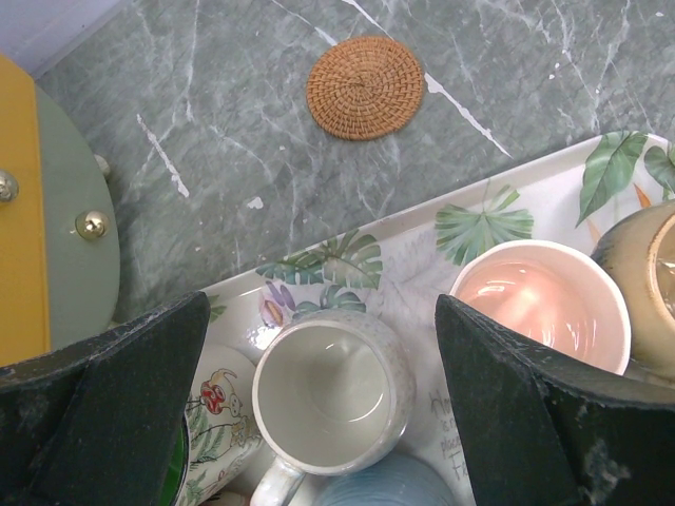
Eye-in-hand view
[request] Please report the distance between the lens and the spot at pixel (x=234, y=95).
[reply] 37.6 cm from the camera.
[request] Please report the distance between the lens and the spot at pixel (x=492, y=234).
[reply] 30.4 cm from the camera.
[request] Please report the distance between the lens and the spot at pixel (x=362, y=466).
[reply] 21.3 cm from the camera.
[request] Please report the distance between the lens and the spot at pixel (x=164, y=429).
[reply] 11.4 cm from the camera.
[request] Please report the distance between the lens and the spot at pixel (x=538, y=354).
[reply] 8.9 cm from the camera.
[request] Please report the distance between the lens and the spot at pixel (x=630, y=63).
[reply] 31.6 cm from the camera.
